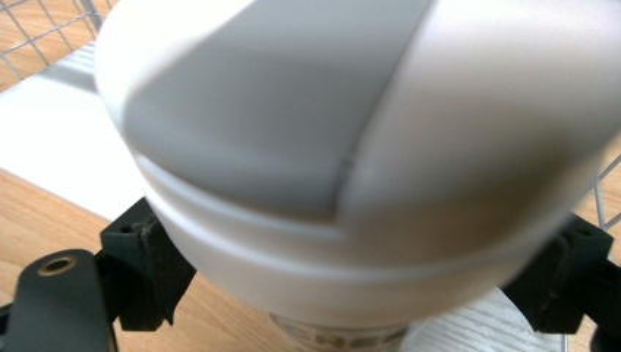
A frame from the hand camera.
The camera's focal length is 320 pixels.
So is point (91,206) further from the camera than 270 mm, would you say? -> No.
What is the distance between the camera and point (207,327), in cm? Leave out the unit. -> 14.6
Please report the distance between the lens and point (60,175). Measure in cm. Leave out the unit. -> 19.1
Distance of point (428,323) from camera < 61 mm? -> No.
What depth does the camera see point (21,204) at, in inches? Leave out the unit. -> 7.8
